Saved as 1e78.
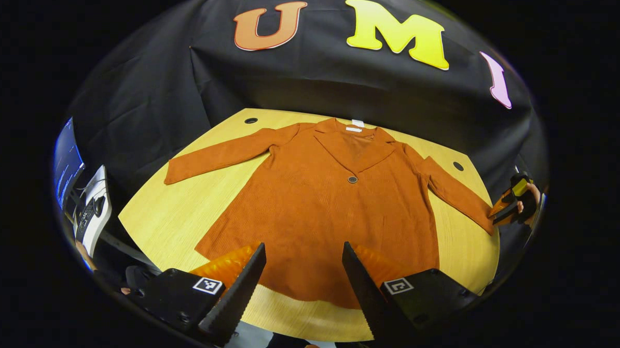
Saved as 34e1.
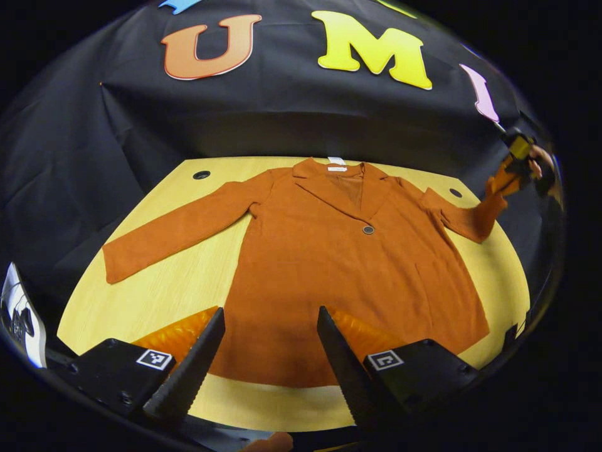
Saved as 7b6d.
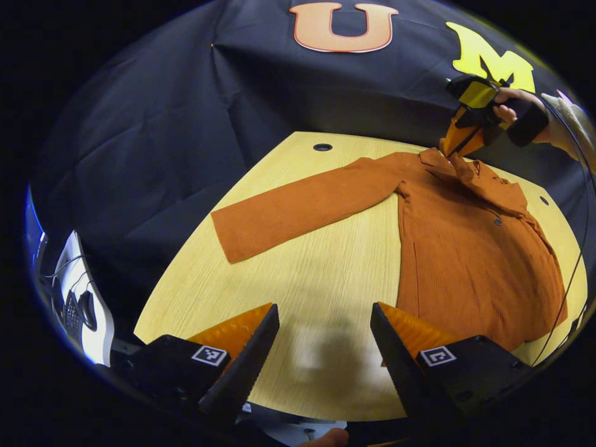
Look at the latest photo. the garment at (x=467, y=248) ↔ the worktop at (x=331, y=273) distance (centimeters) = 23.2
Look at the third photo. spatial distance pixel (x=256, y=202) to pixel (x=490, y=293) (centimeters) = 42.9
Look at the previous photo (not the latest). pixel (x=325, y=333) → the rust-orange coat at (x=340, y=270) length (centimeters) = 18.7
